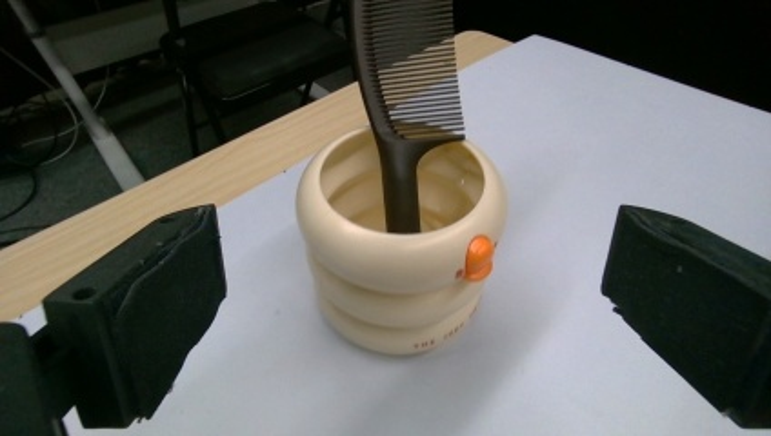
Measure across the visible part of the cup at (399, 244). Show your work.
True span ~ 8.4 cm
Opposite edges: (303, 233), (492, 256)
Span in pixels = sqrt((492 - 303)**2 + (256 - 233)**2) = 190 px
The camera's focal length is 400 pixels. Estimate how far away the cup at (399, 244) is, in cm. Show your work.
Distance from the camera = focal length * true span / span in pixels = 400 * 8.4 / 190 = 17.7 cm
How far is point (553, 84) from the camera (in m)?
0.428
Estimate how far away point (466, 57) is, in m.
0.507
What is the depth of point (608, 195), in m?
0.314
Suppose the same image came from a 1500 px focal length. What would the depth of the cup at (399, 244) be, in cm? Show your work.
Distance from the camera = focal length * true span / span in pixels = 1500 * 8.4 / 190 = 66.3 cm
